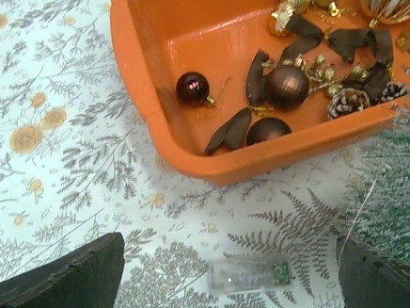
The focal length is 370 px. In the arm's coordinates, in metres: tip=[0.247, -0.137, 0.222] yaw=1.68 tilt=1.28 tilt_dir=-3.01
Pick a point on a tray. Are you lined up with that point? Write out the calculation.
Tray: at (214, 21)
Where the gripper would land if lowered straight down: (247, 305)
Error right in the picture ≈ -0.039 m
Error up in the picture ≈ 0.343 m
Picture right, in the arm's axes = (cos(yaw), sin(yaw)) = (cos(1.68), sin(1.68)) = (-0.109, 0.994)
Picture up, in the arm's axes = (-sin(yaw), cos(yaw)) = (-0.994, -0.109)
Move = error right * picture right + error up * picture up = -0.039 * (-0.109, 0.994) + 0.343 * (-0.994, -0.109) = (-0.337, -0.076) m
Goal = tip + move = (0.247, -0.137) + (-0.337, -0.076) = (-0.090, -0.213) m
Distance to move = sqrt((-0.337)^2 + (-0.076)^2) = 0.345 m
Lined up (within 0.02 m)? 0.345 >= 0.02, so no
